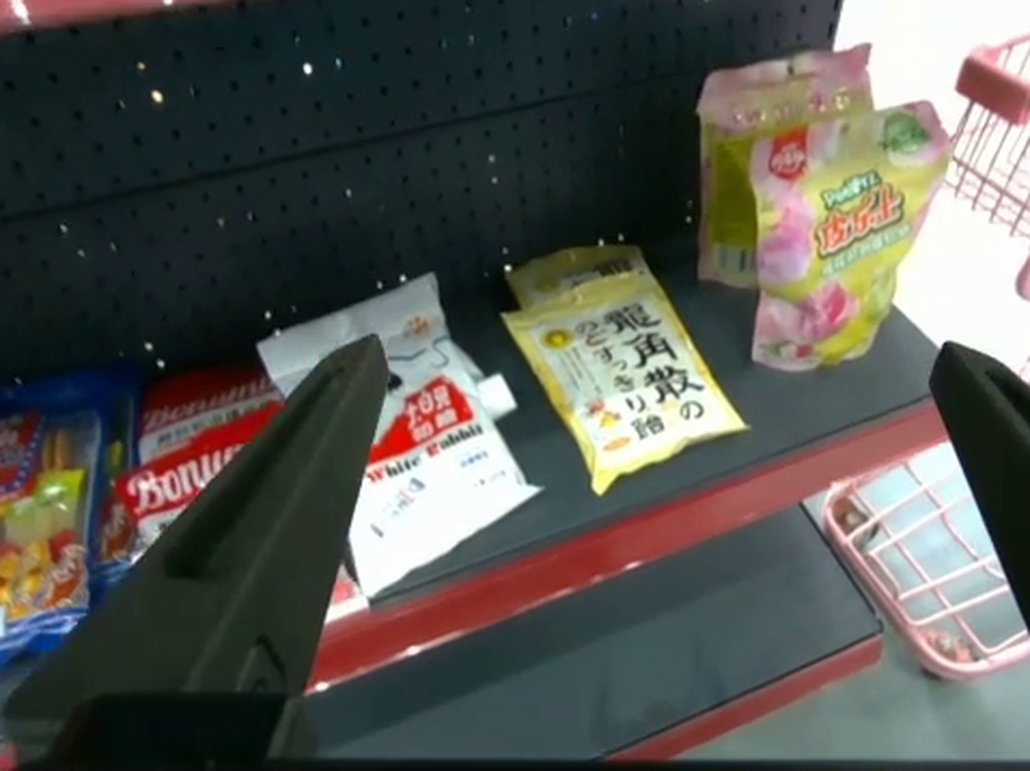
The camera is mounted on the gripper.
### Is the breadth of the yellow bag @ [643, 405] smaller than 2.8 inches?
no

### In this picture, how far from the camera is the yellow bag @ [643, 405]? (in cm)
Looks like 54.5 centimeters.

